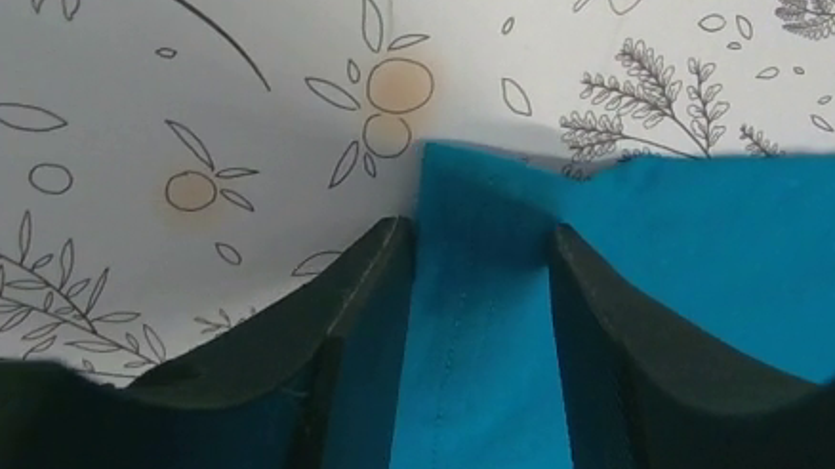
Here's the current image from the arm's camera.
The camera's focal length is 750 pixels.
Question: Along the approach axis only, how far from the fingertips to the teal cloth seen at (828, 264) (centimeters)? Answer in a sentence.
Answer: The remaining forward travel before the fingers are even with the teal cloth seen at (828, 264) is 2.0 cm.

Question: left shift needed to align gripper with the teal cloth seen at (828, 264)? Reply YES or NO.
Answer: NO

